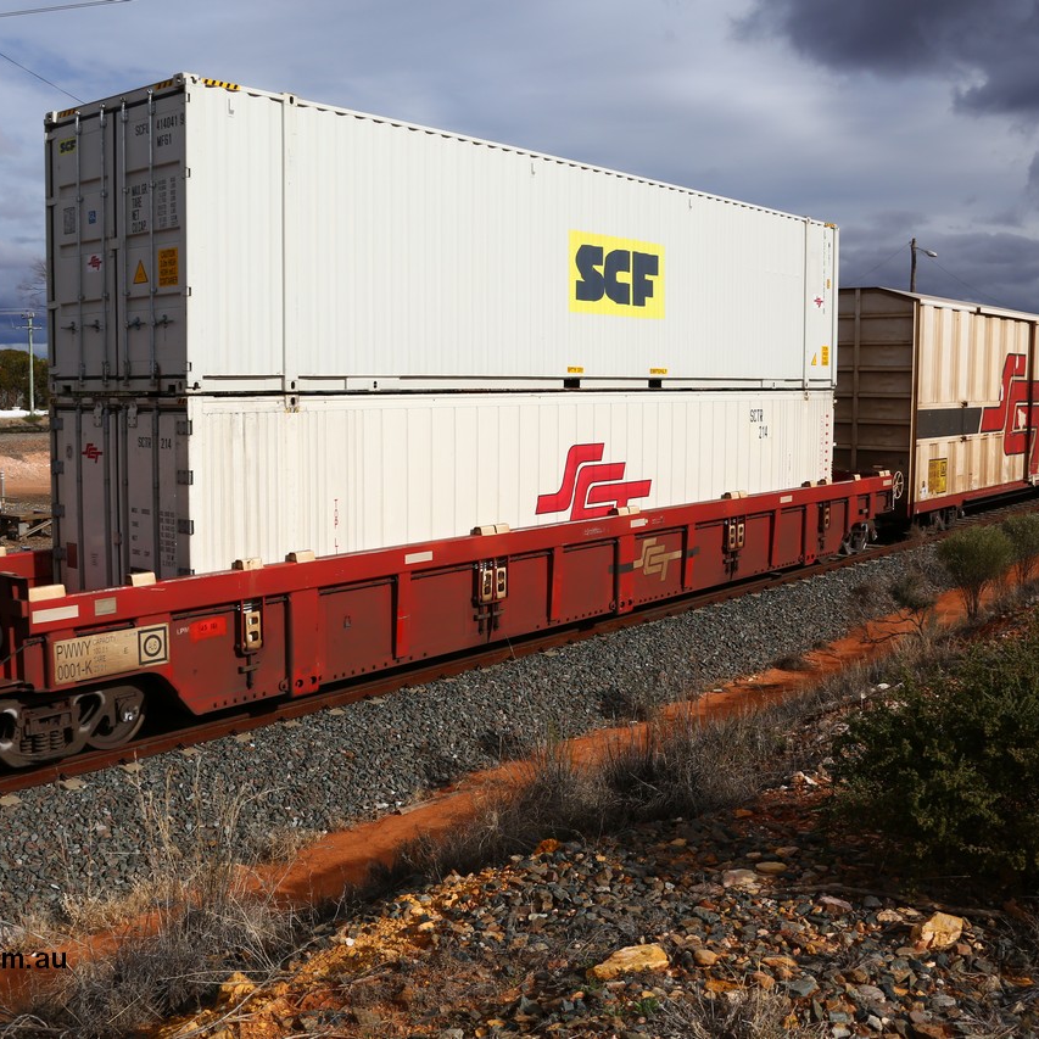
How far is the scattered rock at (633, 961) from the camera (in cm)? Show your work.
Edge pixels: (588, 972), (668, 958)
True size ≈ 31.5 cm
Size in the image = √((668 - 588)² + (972 - 958)²) = 81 px
Focal length ≈ 1090 px
Distance = focal length × true size / size in the image = 1090 × 31.5 / 81 = 423.9 cm
